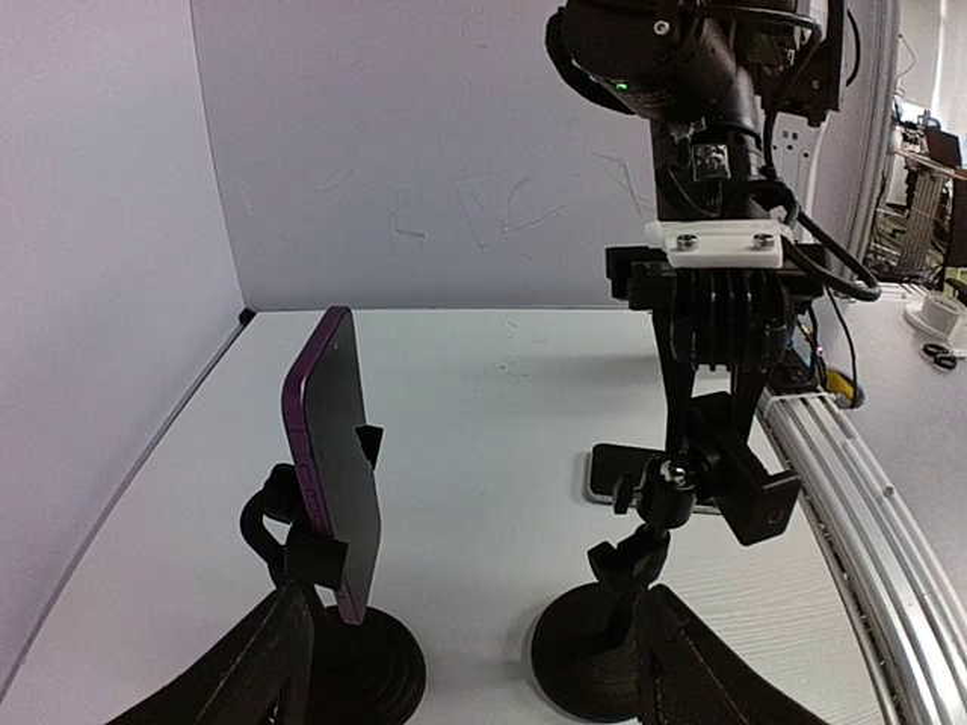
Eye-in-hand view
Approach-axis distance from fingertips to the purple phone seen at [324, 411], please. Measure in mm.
89

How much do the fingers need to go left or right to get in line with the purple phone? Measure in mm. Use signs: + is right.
-51

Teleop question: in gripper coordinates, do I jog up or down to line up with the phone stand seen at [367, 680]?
down

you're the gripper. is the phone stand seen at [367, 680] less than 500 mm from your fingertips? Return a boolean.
true

